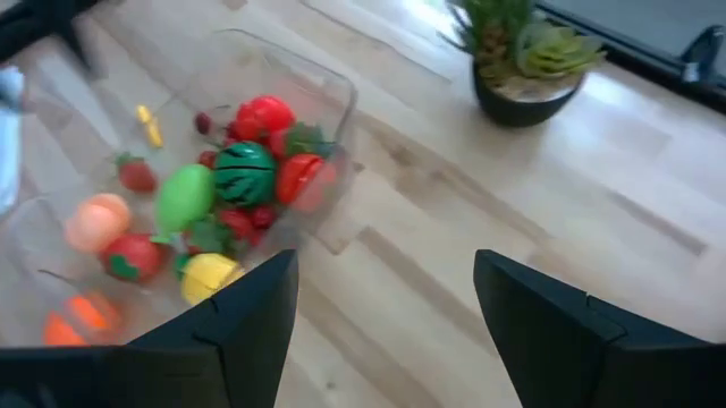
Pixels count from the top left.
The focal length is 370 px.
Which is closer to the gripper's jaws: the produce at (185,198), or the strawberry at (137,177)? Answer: produce
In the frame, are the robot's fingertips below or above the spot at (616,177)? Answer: below
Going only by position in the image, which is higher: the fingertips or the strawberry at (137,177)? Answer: the strawberry at (137,177)
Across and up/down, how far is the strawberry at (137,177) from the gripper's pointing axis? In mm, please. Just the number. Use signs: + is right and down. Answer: (-246, 53)
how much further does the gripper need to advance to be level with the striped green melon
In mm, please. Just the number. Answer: 226
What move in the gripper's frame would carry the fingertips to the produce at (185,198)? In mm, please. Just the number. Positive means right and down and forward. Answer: (-172, 58, 219)
